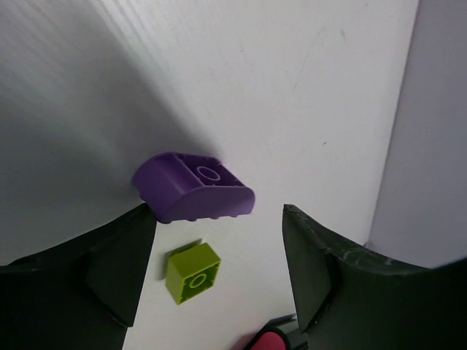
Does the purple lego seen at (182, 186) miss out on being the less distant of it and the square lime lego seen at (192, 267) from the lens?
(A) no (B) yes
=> (A) no
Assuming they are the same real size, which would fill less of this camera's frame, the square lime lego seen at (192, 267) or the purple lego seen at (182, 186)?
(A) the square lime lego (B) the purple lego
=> (A) the square lime lego
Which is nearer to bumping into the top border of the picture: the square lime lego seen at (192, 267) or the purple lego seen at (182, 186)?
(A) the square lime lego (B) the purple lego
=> (B) the purple lego
